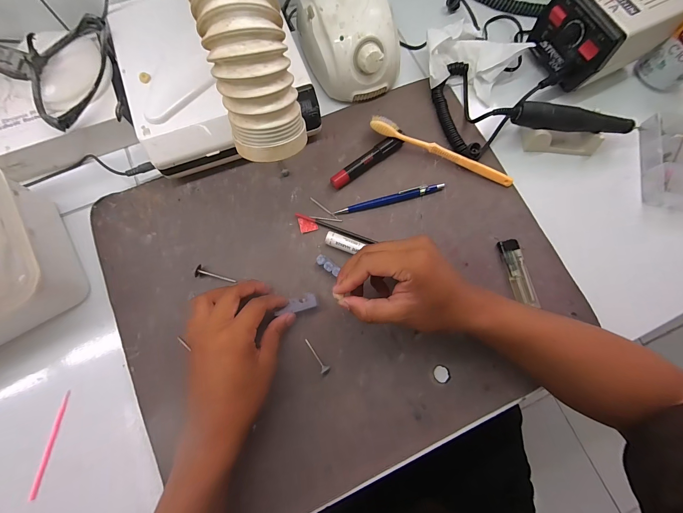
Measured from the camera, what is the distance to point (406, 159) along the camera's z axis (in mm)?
378

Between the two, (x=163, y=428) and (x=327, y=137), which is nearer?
(x=163, y=428)

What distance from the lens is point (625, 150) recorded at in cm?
38.9

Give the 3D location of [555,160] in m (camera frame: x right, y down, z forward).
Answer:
(0.273, -0.123, 0.381)

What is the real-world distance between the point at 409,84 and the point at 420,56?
55mm

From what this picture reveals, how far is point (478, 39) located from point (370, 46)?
17.4 cm

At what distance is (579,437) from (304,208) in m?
0.580

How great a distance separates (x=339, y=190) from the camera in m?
0.363

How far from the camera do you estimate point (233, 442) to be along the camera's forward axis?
24.5 cm

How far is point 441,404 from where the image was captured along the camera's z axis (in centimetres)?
31.2

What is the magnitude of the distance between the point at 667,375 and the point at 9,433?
63.9 cm

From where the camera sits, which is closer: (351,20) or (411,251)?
(411,251)

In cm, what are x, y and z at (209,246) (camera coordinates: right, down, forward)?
(-15.4, -1.2, 34.8)

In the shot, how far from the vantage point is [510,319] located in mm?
269

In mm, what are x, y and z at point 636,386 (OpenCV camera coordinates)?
(255, 112, 257)

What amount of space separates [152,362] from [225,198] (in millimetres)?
197

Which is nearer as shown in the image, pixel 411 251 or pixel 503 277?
pixel 411 251

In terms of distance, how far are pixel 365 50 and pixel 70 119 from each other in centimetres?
32.5

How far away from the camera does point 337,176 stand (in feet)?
1.163

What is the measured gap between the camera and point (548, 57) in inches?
15.46

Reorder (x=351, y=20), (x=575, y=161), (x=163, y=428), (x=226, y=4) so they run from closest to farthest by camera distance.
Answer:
(x=226, y=4) → (x=163, y=428) → (x=351, y=20) → (x=575, y=161)

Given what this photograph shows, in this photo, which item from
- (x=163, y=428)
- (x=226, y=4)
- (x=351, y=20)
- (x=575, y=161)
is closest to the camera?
(x=226, y=4)

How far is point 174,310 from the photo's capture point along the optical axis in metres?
0.327
